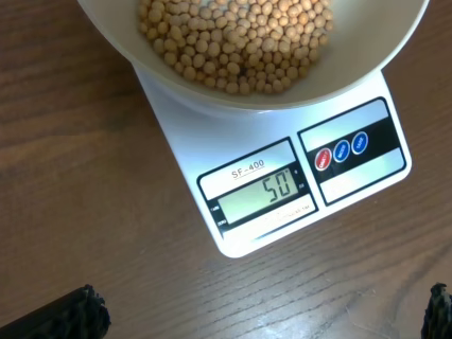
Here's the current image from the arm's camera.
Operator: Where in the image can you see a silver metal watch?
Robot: I can't find the silver metal watch in this picture.
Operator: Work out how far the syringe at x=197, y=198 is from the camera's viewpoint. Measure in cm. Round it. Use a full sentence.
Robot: I'd need a view that shows the syringe, and this one doesn't.
Operator: Give the pixel coordinates of the flat white rectangular scale.
Robot: x=191, y=138
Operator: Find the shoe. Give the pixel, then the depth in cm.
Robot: I can't find the shoe in this picture.
